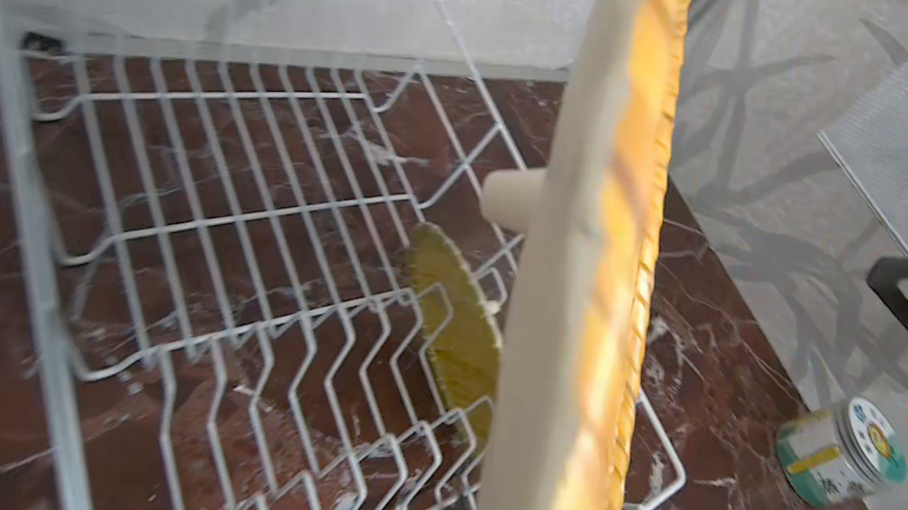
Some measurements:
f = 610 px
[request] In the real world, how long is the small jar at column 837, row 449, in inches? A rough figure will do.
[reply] 4 inches.
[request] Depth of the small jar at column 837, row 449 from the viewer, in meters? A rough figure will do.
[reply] 0.59 meters.
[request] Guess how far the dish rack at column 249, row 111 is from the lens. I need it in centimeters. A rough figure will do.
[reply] 53 centimeters.
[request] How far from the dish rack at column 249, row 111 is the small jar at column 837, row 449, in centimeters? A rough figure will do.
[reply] 63 centimeters.
